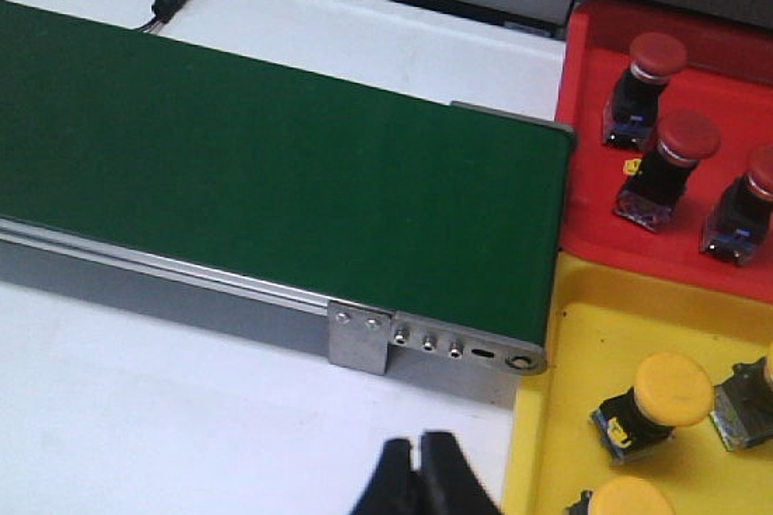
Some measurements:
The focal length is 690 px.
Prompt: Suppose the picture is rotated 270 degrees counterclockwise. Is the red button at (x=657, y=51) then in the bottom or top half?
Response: bottom

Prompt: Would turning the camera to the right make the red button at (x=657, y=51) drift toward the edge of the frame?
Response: no

